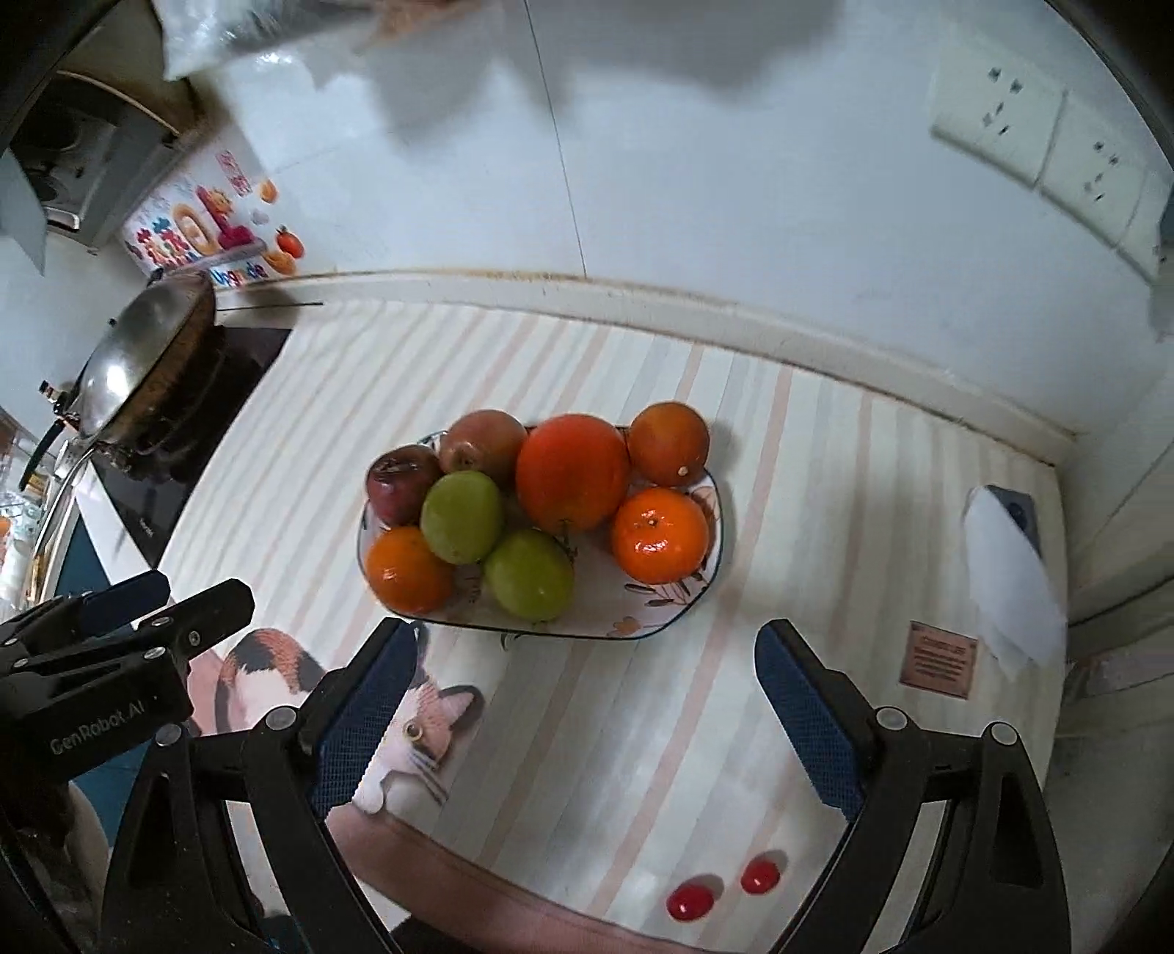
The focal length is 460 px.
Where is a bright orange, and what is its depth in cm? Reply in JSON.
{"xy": [658, 528], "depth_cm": 26.6}
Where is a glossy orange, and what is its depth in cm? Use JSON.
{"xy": [572, 472], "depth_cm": 27.1}
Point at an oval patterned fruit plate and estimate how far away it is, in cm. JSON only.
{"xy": [609, 607], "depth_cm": 29.5}
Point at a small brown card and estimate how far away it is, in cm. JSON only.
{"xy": [939, 657], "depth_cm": 24.5}
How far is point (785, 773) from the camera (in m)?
0.236
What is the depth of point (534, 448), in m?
0.283
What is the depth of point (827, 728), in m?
0.071
